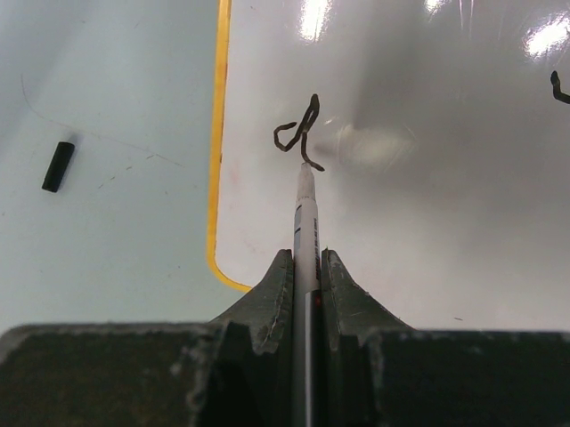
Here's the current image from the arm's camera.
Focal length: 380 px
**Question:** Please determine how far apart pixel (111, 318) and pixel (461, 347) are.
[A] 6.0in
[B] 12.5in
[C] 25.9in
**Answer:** B

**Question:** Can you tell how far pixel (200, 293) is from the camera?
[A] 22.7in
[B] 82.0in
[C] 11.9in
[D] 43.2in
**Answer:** C

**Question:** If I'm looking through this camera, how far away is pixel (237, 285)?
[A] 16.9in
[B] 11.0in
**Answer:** B

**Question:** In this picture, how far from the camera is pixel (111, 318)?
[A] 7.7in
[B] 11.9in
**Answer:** B

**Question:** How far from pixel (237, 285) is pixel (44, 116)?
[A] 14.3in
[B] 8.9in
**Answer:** B

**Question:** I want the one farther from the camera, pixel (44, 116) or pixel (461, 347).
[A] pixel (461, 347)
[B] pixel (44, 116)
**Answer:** B

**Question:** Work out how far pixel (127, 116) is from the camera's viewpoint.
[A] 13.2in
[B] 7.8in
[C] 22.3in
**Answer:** A

